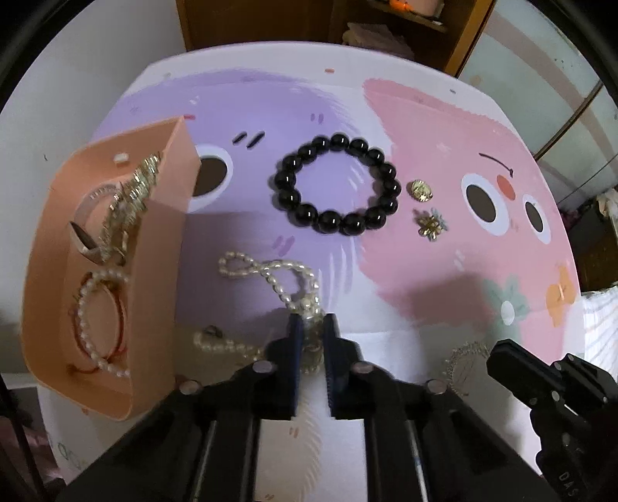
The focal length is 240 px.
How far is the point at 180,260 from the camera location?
0.136 metres

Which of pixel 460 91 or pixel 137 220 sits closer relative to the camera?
pixel 137 220

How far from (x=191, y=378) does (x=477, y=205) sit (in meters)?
0.260

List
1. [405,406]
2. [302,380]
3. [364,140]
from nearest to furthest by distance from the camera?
[405,406] → [302,380] → [364,140]

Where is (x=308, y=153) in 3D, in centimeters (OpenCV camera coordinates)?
(0.0, -7.7, 15.7)

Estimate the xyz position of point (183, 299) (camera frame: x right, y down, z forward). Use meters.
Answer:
(-0.075, 0.023, 0.129)

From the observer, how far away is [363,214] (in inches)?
6.17

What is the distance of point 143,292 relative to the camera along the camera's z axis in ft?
0.302

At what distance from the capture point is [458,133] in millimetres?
209

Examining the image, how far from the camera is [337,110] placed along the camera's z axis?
0.633 feet

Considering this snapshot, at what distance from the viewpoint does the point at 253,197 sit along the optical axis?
154mm

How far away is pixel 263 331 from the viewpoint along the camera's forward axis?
12.8 cm

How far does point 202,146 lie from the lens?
167 mm

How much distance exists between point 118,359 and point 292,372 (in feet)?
0.400

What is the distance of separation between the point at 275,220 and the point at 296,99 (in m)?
0.141

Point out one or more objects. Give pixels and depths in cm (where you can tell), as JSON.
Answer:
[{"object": "white pearl necklace", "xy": [270, 272]}, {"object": "pearl bracelet", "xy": [94, 321]}, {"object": "peach box", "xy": [150, 247], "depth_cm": 10.0}, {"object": "gold charm", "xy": [421, 190], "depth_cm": 16.6}, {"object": "thin sparkly hoop", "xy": [461, 361]}, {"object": "black bead bracelet", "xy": [336, 185]}]

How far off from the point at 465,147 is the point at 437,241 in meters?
0.148

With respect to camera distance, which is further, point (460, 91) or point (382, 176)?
point (460, 91)
